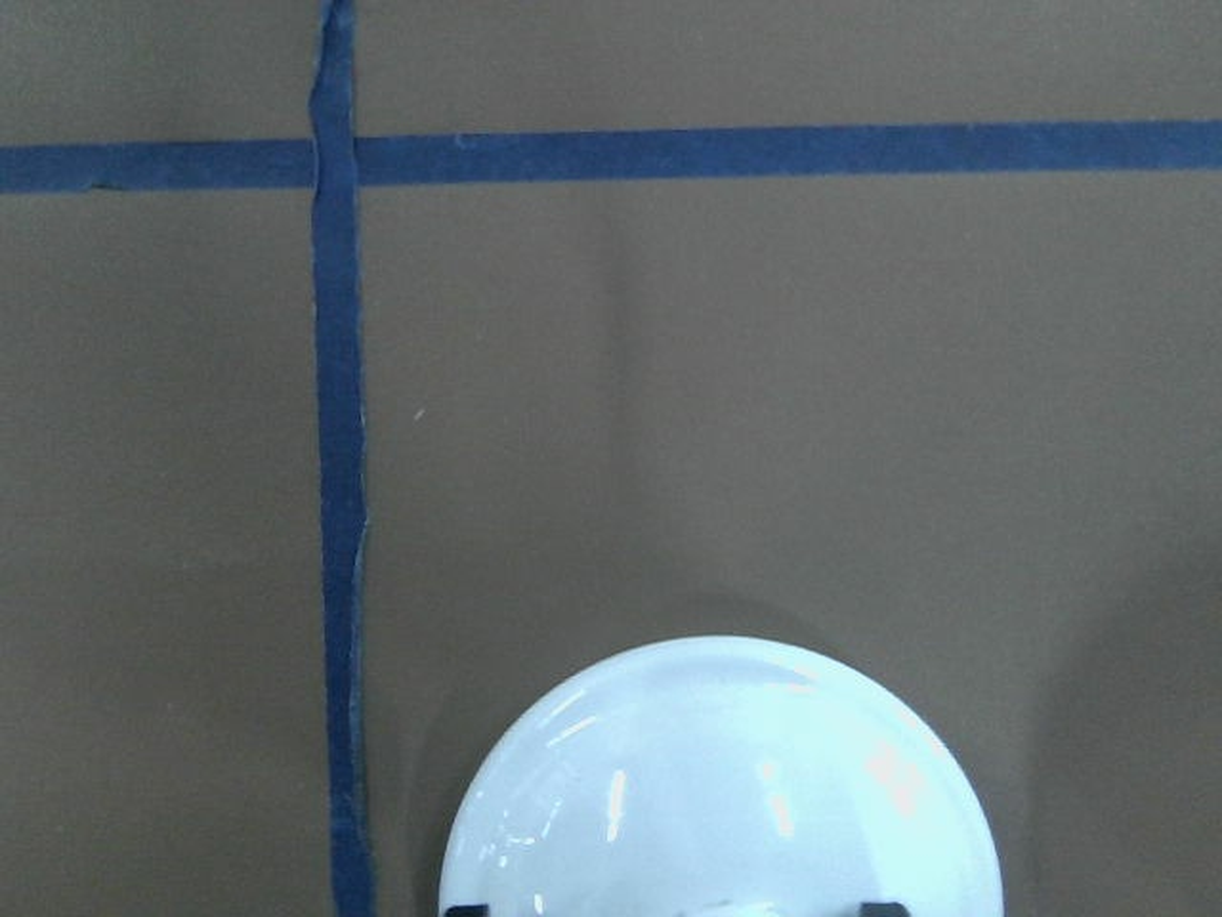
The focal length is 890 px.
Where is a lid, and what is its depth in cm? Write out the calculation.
Location: (726, 784)
Endpoints: (476, 776), (965, 776)
Span in the image = 965 − 476 = 489 px
Real span ≈ 9.8 cm
Depth = focal length × real span / span in the image = 890 × 9.8 / 489 = 17.8 cm
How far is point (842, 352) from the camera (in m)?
0.180
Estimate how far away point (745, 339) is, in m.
0.180
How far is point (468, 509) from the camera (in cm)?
18.3
